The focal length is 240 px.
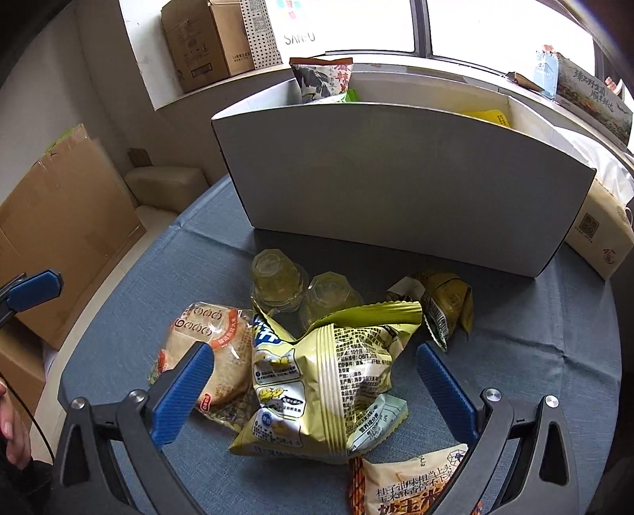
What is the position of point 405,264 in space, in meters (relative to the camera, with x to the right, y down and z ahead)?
(0.075, -0.008, 0.188)

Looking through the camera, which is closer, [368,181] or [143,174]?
[368,181]

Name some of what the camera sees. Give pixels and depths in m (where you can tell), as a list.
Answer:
- yellow-green chip bag [321, 380]: 0.087 m
- small olive packet [440, 305]: 0.126 m
- tissue pack [602, 234]
- wrapped round bread [228, 370]: 0.138 m
- orange-beige bag [408, 487]

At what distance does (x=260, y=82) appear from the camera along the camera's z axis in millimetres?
366

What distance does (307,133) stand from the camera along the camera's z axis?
0.140m

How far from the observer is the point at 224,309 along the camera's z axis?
0.165 m

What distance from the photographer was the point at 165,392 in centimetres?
6.6

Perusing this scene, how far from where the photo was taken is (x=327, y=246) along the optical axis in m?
0.212

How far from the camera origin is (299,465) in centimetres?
11.2

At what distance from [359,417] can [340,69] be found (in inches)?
13.31

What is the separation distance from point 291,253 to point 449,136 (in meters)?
0.158

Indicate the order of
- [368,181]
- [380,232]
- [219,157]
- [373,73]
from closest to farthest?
[368,181], [380,232], [373,73], [219,157]

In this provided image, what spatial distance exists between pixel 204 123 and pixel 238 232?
1.655 feet

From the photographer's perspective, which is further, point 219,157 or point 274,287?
point 219,157

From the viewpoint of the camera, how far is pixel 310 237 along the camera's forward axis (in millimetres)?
222

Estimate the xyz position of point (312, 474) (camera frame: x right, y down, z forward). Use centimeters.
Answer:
(0.0, 11.8, 10.7)

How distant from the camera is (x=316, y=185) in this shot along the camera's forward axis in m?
0.174

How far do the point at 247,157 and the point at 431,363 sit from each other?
18.3 centimetres
